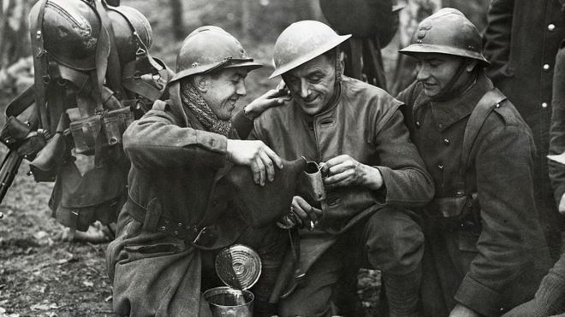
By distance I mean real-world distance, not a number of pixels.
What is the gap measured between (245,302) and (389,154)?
1.36m

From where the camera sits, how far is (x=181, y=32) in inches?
578

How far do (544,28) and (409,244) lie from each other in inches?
85.6

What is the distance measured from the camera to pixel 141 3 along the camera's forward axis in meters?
17.2

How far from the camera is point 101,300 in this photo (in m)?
5.35

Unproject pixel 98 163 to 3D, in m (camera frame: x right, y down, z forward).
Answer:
(-1.47, 0.04, 5.24)

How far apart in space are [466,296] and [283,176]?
4.65 ft

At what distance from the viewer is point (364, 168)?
413cm

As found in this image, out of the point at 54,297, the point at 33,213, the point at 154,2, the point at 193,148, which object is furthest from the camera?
the point at 154,2

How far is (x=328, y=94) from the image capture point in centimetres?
440

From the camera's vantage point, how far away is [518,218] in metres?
4.09

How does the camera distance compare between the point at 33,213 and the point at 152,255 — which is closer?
the point at 152,255

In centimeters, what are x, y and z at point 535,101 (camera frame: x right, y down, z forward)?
(201, -46, 521)

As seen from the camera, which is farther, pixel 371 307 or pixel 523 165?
pixel 371 307

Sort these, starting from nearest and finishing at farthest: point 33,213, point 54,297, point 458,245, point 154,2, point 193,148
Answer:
point 193,148, point 458,245, point 54,297, point 33,213, point 154,2

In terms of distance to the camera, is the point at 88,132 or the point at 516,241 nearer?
the point at 516,241

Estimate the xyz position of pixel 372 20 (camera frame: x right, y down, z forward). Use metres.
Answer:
(0.82, -1.25, 5.93)

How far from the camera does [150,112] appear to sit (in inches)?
162

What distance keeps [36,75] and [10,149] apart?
71 centimetres

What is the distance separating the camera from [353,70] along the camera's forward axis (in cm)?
594

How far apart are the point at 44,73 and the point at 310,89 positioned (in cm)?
217

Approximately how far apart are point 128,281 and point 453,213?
2.15 meters

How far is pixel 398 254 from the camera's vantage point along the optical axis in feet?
13.6
